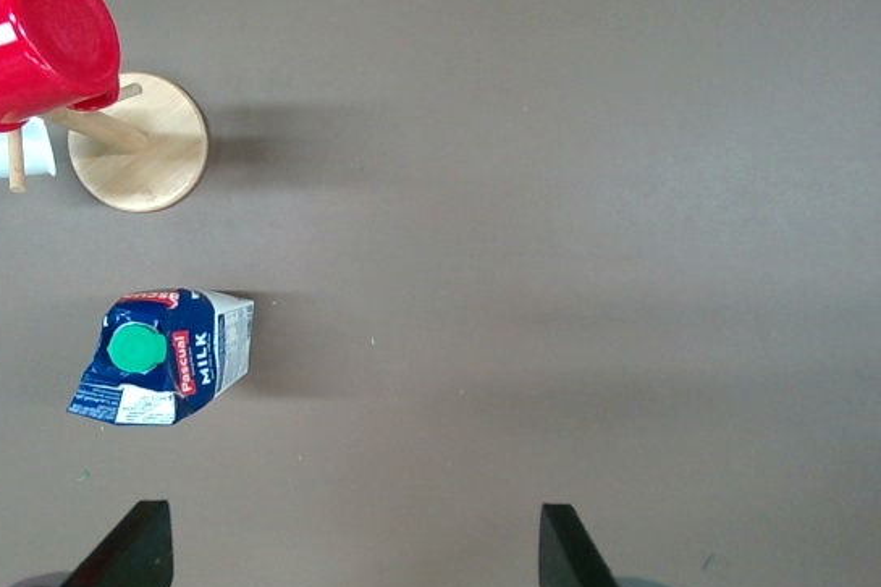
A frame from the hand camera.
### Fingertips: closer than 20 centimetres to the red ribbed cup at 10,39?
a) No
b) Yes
a)

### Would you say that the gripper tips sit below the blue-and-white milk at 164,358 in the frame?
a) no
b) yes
b)

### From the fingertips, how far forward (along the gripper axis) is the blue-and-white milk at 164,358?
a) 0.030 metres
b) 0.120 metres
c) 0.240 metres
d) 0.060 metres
c)

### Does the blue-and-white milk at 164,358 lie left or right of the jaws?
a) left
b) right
a)

